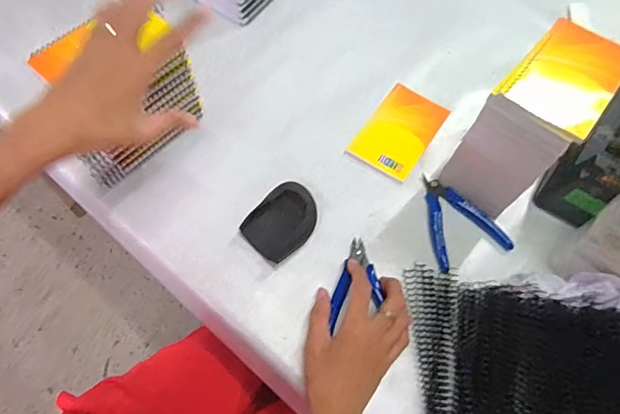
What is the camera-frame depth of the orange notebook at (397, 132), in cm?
56.4
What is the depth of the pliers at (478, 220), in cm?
51.3
